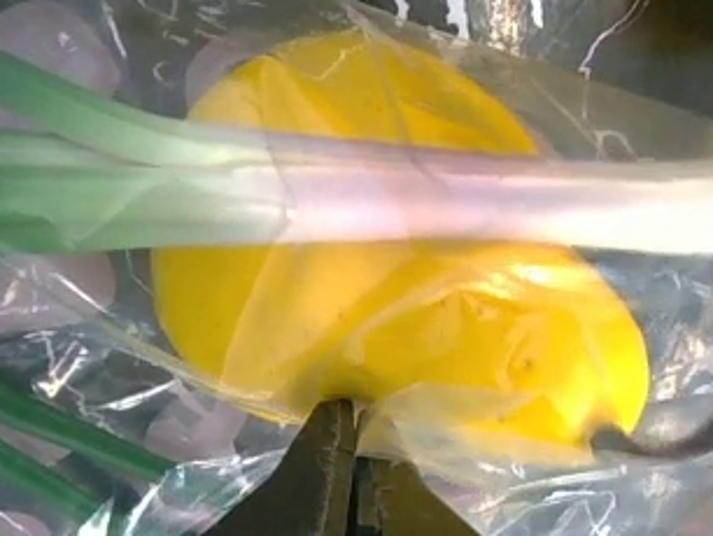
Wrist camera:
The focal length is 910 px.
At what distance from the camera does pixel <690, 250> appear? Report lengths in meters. 0.134
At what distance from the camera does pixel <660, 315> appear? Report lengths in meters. 0.140
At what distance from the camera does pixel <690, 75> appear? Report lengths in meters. 0.221
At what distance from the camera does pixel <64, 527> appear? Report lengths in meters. 0.209
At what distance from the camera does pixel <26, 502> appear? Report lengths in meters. 0.201
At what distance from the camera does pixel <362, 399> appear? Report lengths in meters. 0.134
